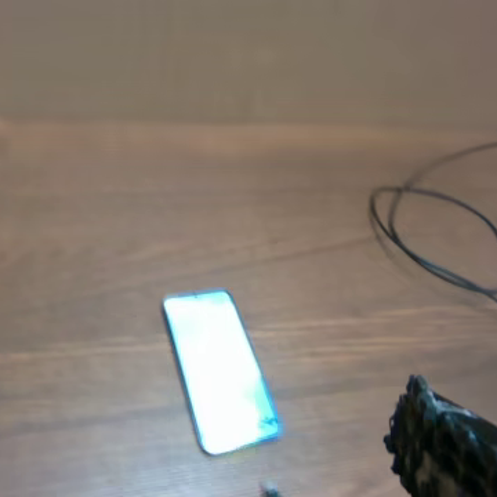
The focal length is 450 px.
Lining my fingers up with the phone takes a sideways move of 3.2 cm to the right.
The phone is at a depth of 42.3 cm.
